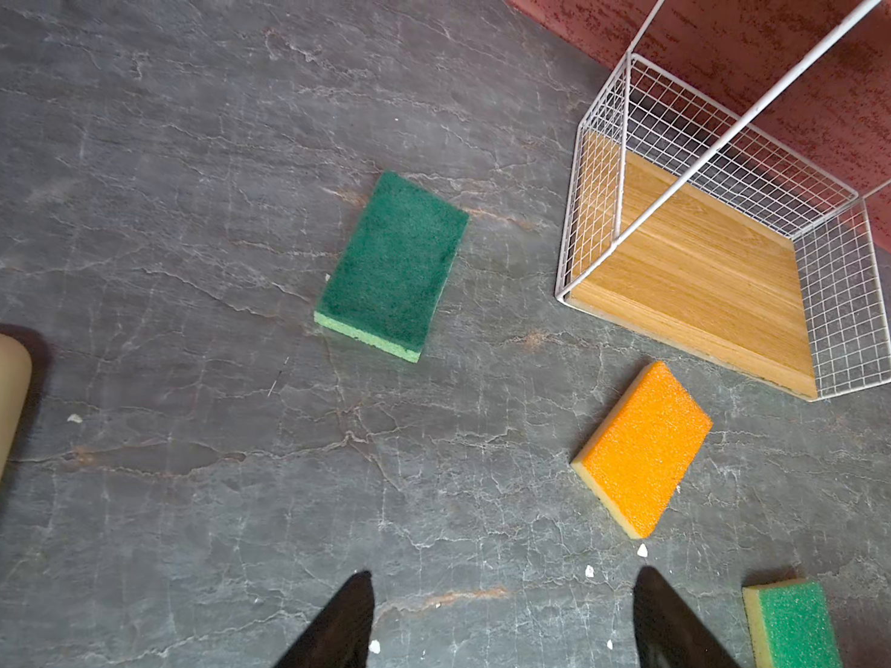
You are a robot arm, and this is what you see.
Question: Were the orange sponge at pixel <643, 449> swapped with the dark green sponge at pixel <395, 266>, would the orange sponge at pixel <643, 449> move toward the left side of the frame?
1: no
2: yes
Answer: 2

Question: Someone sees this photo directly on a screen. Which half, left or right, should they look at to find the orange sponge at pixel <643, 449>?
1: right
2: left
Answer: 1

